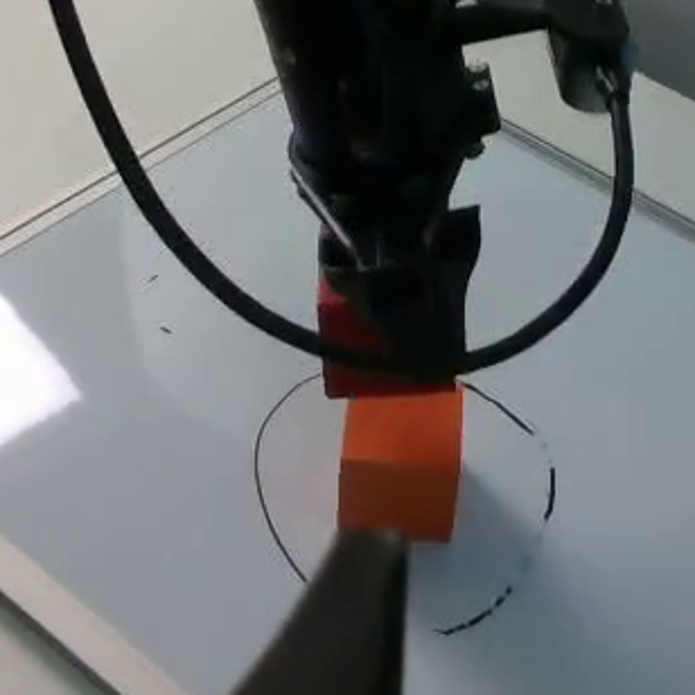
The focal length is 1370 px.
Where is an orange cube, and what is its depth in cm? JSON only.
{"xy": [402, 436], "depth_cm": 54.8}
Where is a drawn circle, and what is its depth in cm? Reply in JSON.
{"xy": [461, 581], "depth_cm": 57.2}
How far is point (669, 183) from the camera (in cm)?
79.3
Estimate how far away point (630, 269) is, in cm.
72.7
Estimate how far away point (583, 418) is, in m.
0.645
